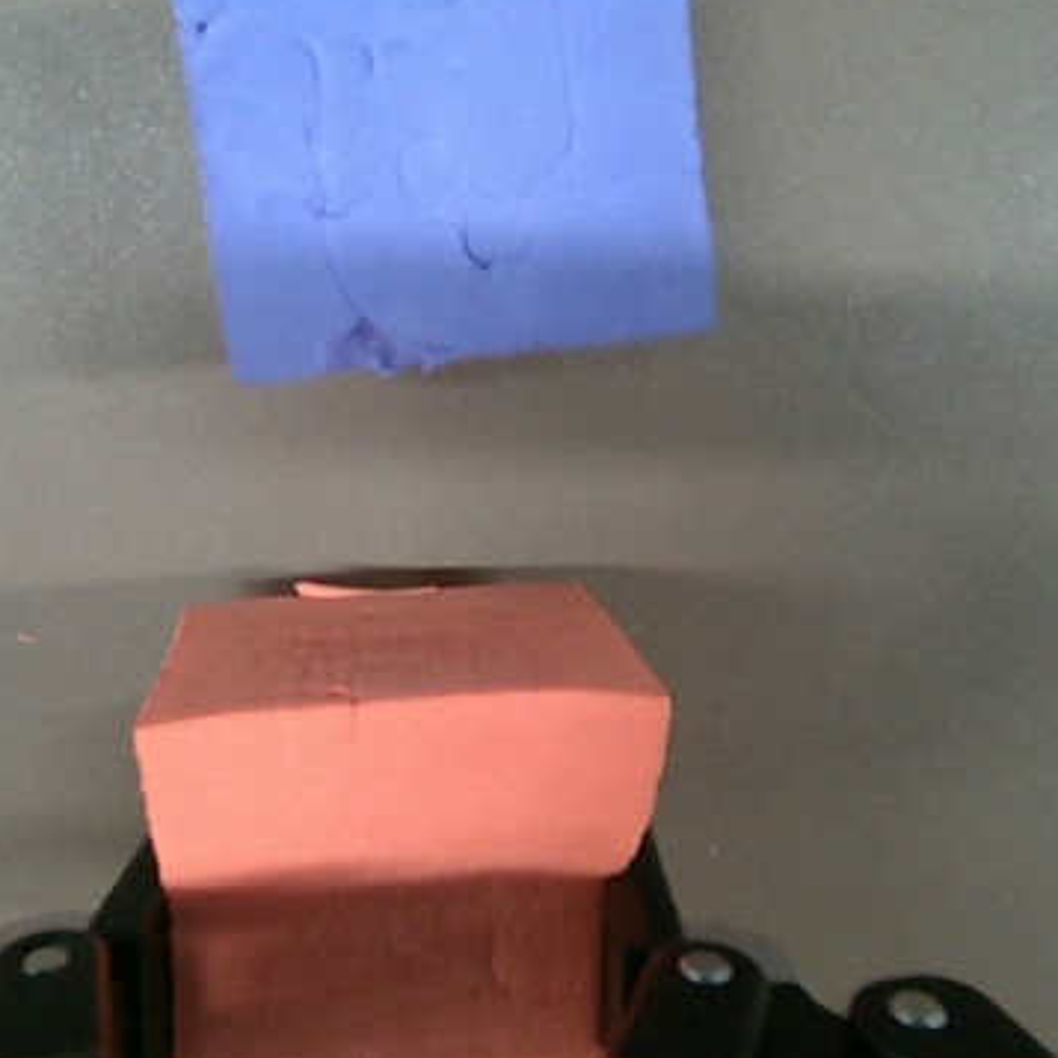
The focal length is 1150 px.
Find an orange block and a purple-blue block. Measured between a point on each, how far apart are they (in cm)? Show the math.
Orange block: pixel (404, 742), depth ~ 12.9 cm
Purple-blue block: pixel (440, 102), depth ~ 13.8 cm
Offset across the image ~ 7.5 cm
Depth offset = 13.8 - 12.9 = 0.9 cm
Distance = sqrt(offset across the image**2 + depth offset**2) = sqrt(7.5**2 + 0.9**2) = 7.6 cm
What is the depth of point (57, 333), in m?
0.196
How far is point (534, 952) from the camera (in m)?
0.137
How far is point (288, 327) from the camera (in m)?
0.141
